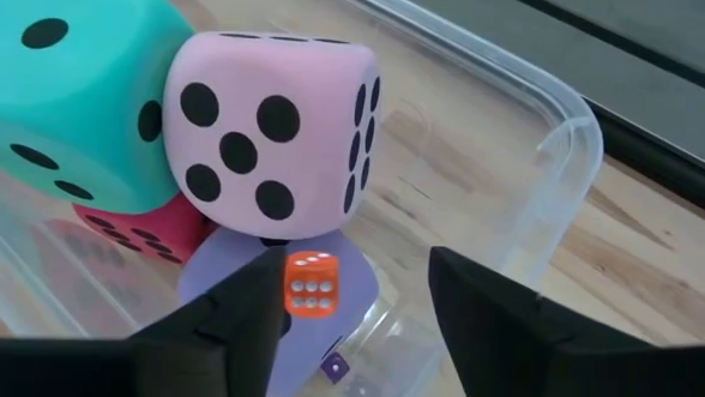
Input: Dragging the red die near (166, 233) to the left in the image: away from the centre or toward the centre? Format: JSON
Output: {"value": "away from the centre"}
Input: Tracing a straight line with your finger from the small orange die near (312, 275) toward the red die near (166, 233), do you move left or right? Format: JSON
Output: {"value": "left"}
Input: In a camera frame with z pointing forward, is the z-offset from the red die near (166, 233) to the small orange die near (312, 275) negative or positive? Format: JSON
Output: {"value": "negative"}
Input: Were the two exactly the same model, which would appear bigger in this gripper's view, the small orange die near (312, 275) or the red die near (166, 233)? Format: JSON
Output: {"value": "the small orange die"}
